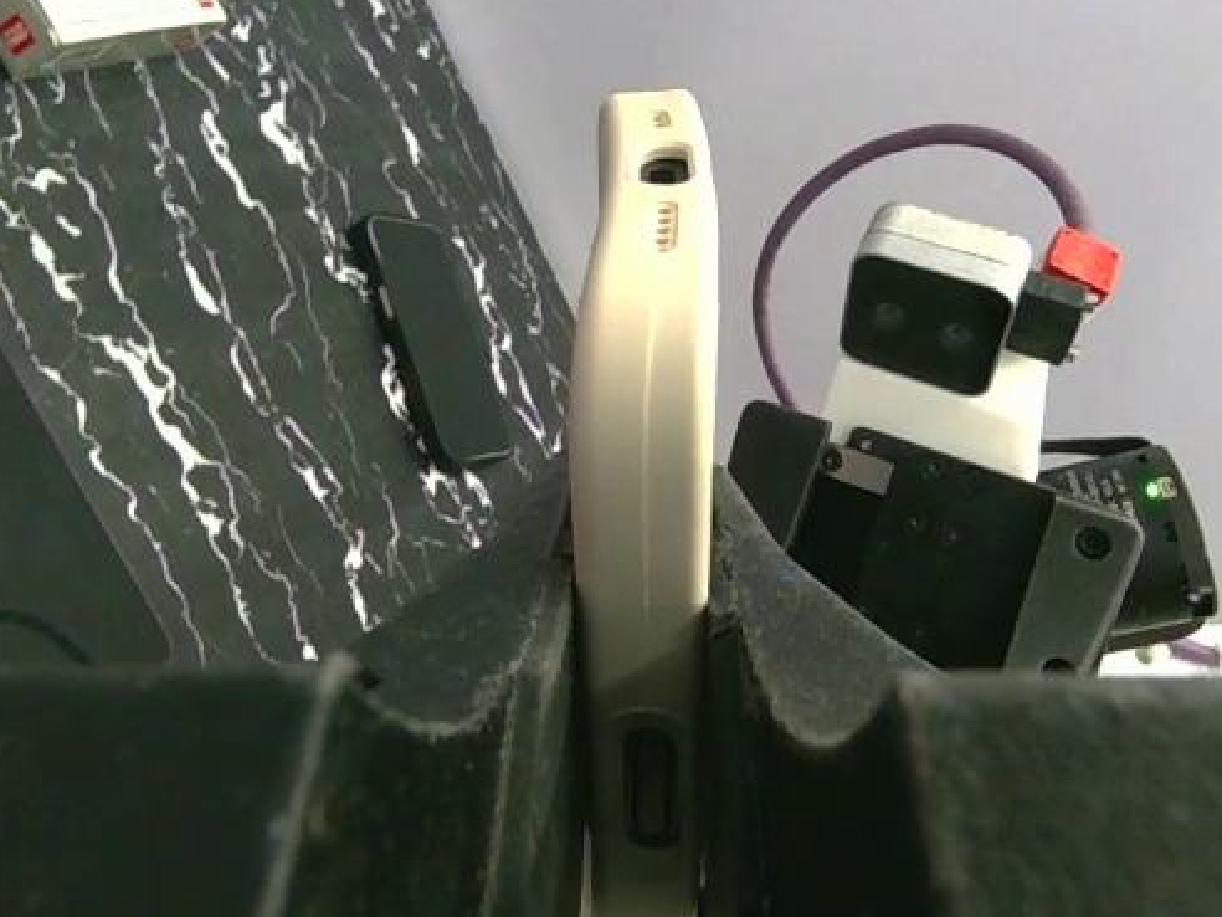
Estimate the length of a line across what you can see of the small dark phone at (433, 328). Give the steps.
Real size ≈ 15.4 cm
Opposite edges: (393, 215), (481, 465)
Apparent size = √((481 - 393)² + (465 - 215)²) = 265 px
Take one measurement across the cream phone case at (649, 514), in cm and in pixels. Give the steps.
Real size ≈ 1.2 cm
Opposite edges: (573, 512), (712, 516)
Apparent size = √((712 - 573)² + (516 - 512)²) = 139 px
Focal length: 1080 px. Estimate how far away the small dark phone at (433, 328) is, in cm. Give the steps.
Distance = focal length × real size / apparent size = 1080 × 15.4 / 265 = 62.8 cm
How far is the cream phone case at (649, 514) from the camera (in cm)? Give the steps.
Distance = focal length × real size / apparent size = 1080 × 1.2 / 139 = 9.3 cm
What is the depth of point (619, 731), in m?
0.097
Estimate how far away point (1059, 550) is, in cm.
25.4
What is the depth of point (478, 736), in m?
0.050
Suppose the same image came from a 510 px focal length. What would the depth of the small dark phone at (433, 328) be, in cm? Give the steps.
Distance = focal length × real size / apparent size = 510 × 15.4 / 265 = 29.6 cm
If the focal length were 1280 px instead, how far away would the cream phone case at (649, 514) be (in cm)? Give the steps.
Distance = focal length × real size / apparent size = 1280 × 1.2 / 139 = 11.1 cm
